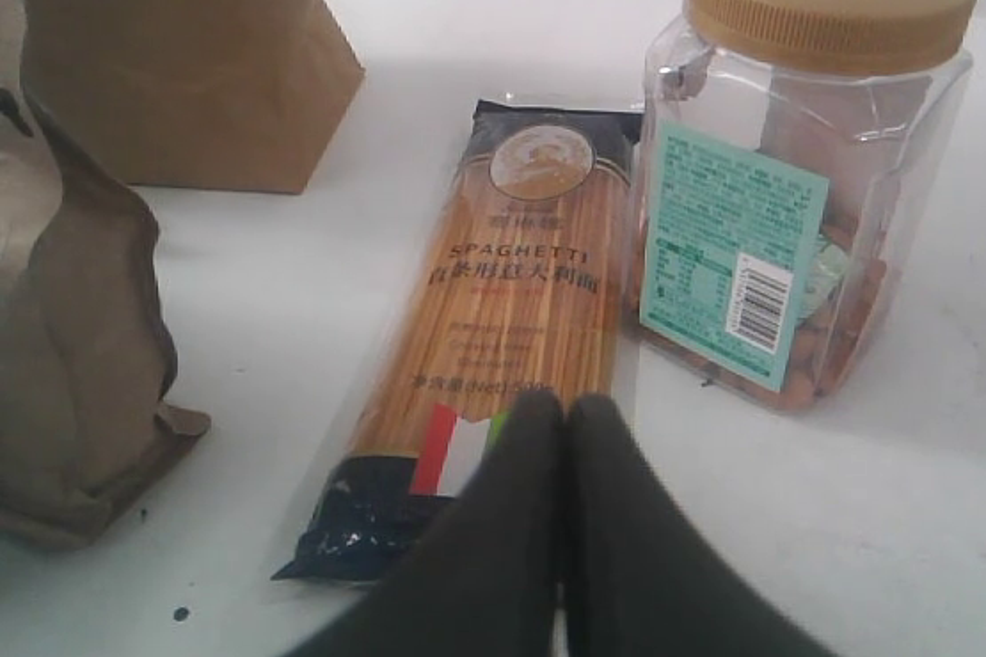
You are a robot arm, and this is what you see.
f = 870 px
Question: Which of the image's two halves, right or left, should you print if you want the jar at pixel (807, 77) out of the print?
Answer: Left

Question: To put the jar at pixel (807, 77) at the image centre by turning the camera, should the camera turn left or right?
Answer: Right

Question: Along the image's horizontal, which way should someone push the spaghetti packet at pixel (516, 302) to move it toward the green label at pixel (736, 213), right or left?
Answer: Right

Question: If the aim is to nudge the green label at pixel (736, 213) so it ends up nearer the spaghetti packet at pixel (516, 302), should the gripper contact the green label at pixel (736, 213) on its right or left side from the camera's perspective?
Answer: Right

